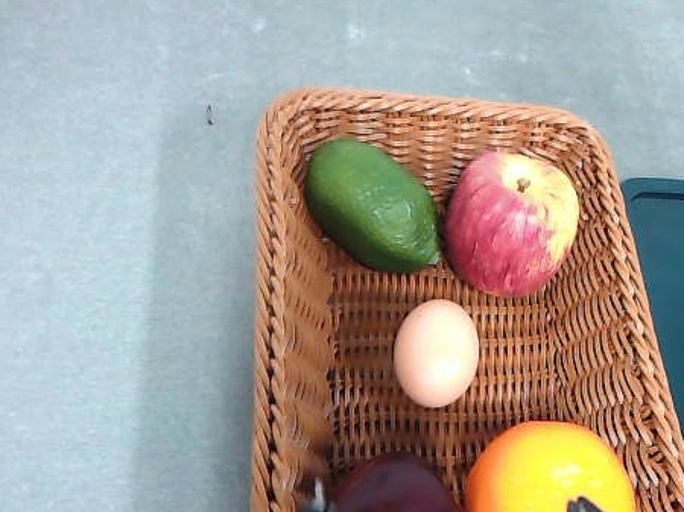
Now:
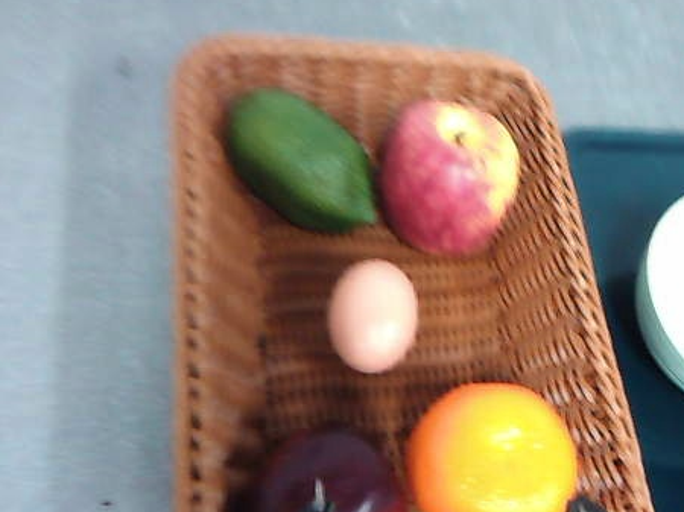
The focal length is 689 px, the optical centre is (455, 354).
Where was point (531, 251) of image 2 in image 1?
[588, 294]
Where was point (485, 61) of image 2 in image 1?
[548, 115]
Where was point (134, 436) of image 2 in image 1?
[209, 460]
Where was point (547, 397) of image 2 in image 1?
[604, 437]
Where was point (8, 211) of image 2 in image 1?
[103, 247]
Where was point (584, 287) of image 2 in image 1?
[641, 331]
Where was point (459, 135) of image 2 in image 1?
[523, 184]
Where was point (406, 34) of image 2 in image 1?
[472, 88]
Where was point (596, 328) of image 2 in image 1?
[653, 371]
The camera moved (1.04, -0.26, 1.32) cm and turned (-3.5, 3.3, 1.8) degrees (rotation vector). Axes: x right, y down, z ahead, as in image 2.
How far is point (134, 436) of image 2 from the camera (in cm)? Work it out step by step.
In image 1: (209, 460)
Lens distortion: small
Without the rotation = (209, 460) rotated by (3.5, -3.3, -1.8) degrees = (168, 428)
Shift in x = 168 - 134 = 34 px
Pixels from centre = 168 - 455 = -287 px
Depth = (focal length * move right - pixels from centre * move ahead) / shift = (689 * 1.04 - (-287) * 1.32) / 34 = (716.56 - (-378.84)) / 34 = 1095.4 / 34 = 32.2 cm
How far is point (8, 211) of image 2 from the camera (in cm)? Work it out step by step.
In image 1: (103, 247)
Lens distortion: small
Without the rotation = (103, 247) rotated by (3.5, -3.3, -1.8) degrees = (43, 212)
Shift in x = 43 - 8 = 35 px
Pixels from centre = 43 - 455 = -412 px
Depth = (focal length * move right - pixels from centre * move ahead) / shift = (689 * 1.04 - (-412) * 1.32) / 35 = (716.56 - (-543.84)) / 35 = 1260.4 / 35 = 36.0 cm
